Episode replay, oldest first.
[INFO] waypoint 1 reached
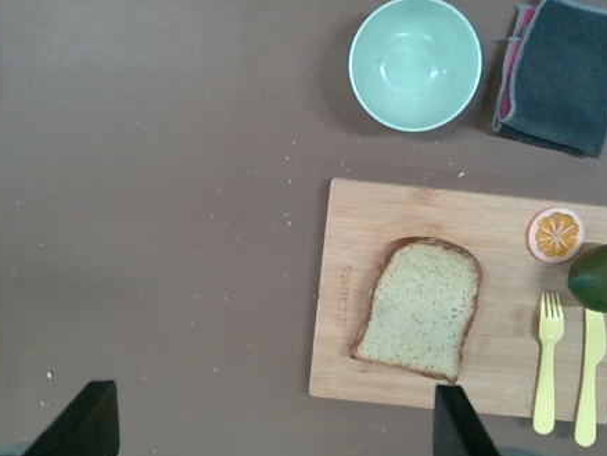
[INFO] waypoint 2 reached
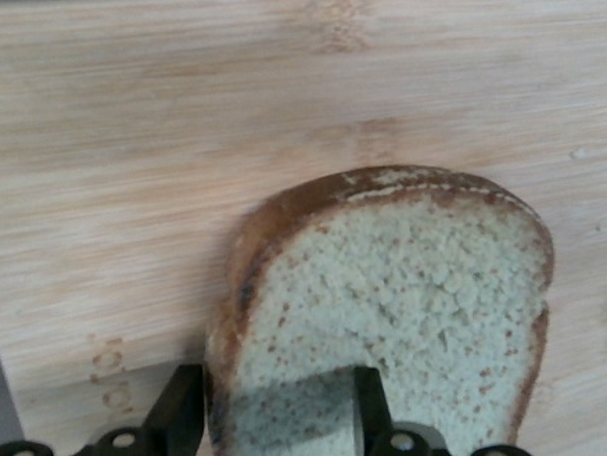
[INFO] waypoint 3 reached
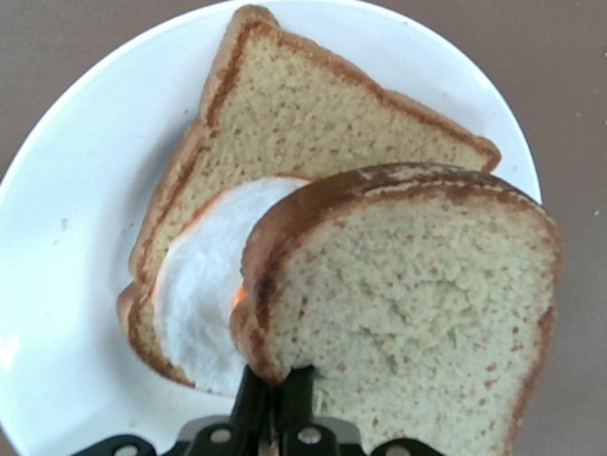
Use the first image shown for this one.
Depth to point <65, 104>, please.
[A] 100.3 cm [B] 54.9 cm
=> [B] 54.9 cm
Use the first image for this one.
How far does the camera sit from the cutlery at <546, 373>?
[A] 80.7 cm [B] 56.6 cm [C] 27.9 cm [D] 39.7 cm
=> [B] 56.6 cm
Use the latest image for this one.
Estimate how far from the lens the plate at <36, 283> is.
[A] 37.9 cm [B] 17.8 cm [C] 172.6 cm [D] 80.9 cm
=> [B] 17.8 cm
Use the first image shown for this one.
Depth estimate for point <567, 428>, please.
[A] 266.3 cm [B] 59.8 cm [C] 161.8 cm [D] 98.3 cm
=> [B] 59.8 cm
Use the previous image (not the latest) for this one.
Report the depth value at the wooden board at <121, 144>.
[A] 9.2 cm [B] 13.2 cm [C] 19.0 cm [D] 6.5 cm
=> [B] 13.2 cm
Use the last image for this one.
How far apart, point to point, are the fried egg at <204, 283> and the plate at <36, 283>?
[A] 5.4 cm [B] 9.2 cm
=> [A] 5.4 cm
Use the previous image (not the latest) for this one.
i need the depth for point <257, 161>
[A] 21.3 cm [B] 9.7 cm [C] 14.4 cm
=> [C] 14.4 cm
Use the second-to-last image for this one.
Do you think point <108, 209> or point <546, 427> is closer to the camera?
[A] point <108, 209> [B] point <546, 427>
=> [A] point <108, 209>
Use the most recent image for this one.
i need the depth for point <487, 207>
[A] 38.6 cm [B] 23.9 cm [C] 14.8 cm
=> [C] 14.8 cm
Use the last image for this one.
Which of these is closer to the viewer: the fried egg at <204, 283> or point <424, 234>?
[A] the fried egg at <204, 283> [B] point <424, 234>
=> [B] point <424, 234>
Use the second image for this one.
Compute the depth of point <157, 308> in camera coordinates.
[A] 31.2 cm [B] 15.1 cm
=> [B] 15.1 cm
